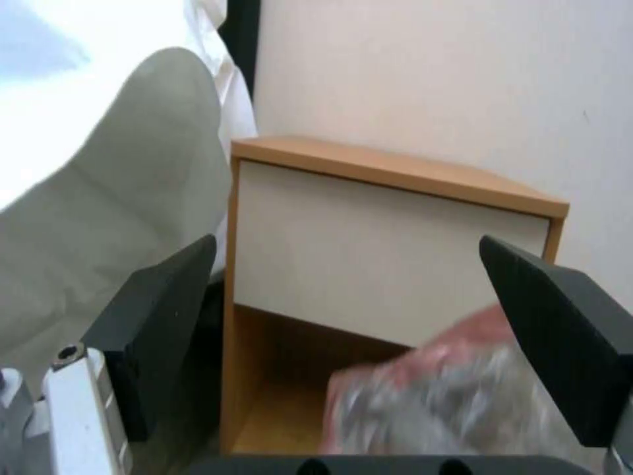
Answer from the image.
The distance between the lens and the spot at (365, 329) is 0.409 m.
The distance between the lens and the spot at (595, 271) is 0.646 m.
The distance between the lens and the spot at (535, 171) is 0.638 m.
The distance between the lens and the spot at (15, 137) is 0.099 m.
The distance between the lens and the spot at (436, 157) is 0.670 m.
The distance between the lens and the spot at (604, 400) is 0.072 m.
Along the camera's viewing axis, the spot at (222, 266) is 0.483 m out.
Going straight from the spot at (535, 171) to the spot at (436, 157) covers 0.192 m.
